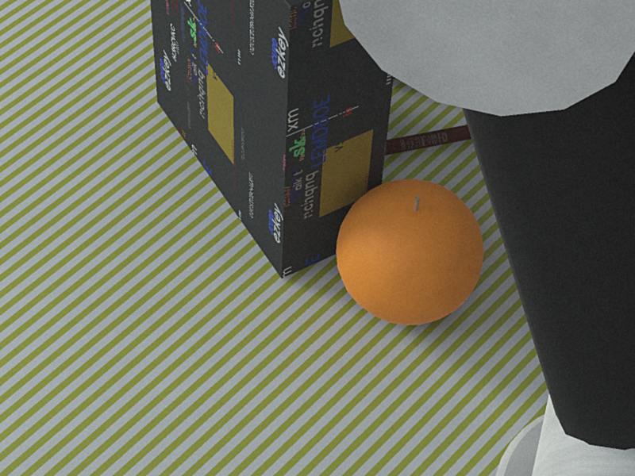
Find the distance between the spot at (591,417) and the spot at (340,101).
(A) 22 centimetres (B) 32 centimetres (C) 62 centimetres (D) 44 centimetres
A
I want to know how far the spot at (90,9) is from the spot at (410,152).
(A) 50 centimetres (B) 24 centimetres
B
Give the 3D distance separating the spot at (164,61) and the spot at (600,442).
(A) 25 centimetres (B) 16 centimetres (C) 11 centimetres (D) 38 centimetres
D
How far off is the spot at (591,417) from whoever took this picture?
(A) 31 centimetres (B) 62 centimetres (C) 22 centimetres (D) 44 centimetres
B
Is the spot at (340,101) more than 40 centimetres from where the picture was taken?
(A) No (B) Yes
B
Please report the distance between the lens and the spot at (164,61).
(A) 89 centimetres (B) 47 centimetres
A
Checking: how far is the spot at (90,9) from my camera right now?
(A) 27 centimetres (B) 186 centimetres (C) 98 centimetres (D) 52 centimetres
C
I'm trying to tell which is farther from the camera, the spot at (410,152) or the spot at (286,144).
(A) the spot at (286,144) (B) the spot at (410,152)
B
